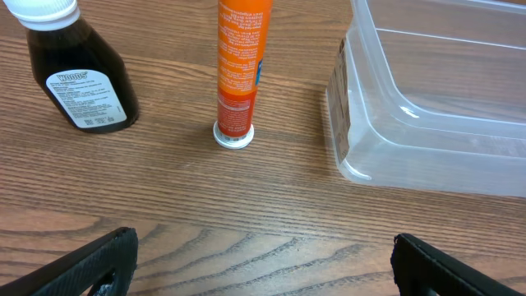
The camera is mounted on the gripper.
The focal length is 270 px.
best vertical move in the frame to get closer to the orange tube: up
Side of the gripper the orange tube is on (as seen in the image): left
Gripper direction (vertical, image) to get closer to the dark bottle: up.
